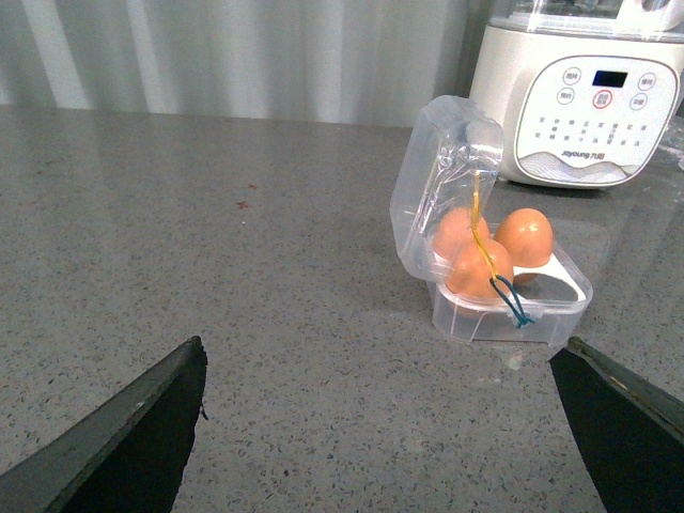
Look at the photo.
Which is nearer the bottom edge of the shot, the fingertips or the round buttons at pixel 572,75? the fingertips
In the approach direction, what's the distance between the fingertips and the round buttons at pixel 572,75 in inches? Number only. 15
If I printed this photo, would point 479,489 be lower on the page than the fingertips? yes
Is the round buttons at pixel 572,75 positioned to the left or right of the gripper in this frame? right
